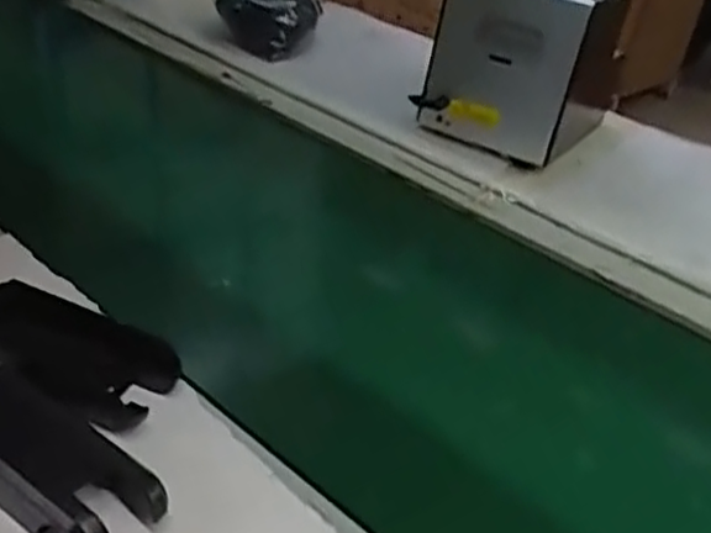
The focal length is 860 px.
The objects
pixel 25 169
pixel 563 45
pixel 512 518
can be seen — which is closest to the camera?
pixel 512 518

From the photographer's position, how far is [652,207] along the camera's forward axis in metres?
0.701

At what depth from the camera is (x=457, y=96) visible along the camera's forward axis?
732mm

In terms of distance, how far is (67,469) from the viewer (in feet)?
1.216

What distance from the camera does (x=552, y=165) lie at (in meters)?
0.741

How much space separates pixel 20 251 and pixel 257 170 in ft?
1.762

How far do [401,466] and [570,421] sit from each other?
0.095m

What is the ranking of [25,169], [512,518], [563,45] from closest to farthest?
[512,518] → [563,45] → [25,169]

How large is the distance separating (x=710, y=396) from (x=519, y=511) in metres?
0.149

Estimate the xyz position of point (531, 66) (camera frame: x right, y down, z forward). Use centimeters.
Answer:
(14.1, -16.1, 69.8)

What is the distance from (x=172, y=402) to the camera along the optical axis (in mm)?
416

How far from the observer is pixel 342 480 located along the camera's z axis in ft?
1.526

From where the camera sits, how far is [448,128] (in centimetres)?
75.8

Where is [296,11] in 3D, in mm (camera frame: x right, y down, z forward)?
(-60, -259, 873)

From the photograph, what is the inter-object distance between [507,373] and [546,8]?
30.8 cm

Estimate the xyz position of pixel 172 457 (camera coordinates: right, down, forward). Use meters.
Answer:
(-0.084, 0.087, 0.391)

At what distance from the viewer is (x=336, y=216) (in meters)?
0.992

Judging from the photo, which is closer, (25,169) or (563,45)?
(563,45)

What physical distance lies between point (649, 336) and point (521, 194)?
0.185 metres

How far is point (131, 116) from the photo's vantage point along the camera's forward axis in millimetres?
1201

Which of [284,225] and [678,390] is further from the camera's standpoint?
[284,225]

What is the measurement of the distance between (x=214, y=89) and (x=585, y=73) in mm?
406

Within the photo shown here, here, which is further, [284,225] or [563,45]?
[284,225]
